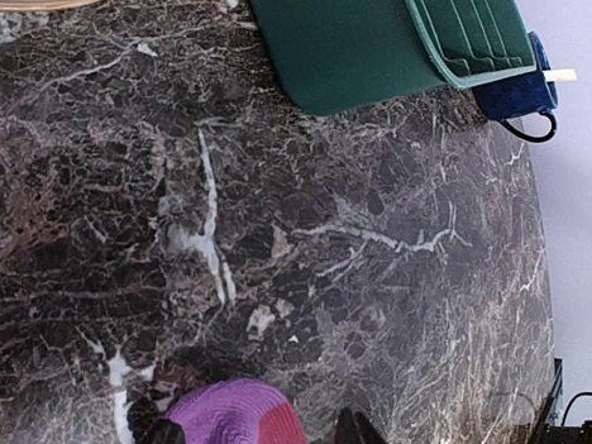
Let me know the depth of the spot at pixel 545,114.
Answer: The depth is 41.9 cm.
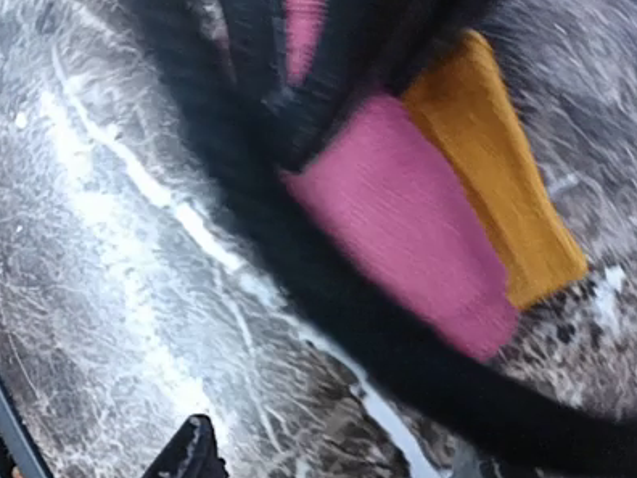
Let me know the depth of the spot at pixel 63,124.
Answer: The depth is 15.3 cm.
